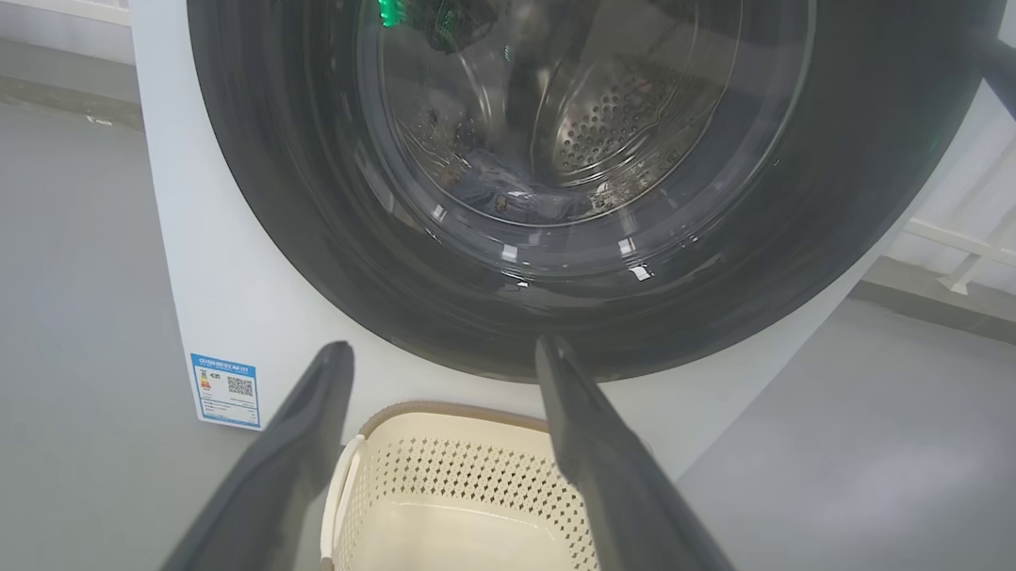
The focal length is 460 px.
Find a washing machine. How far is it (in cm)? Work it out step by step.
Location: (590, 140)
Edges: (158, 209), (912, 209)
Span in pixels = 912 - 158 = 754 px
Physical span ≈ 57.3 cm
Depth = focal length * physical span / span in pixels = 460 * 57.3 / 754 = 35.0 cm
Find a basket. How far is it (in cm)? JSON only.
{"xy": [455, 536], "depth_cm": 54.1}
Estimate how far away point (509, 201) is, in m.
0.382
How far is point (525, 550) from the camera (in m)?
0.543
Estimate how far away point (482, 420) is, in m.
0.506
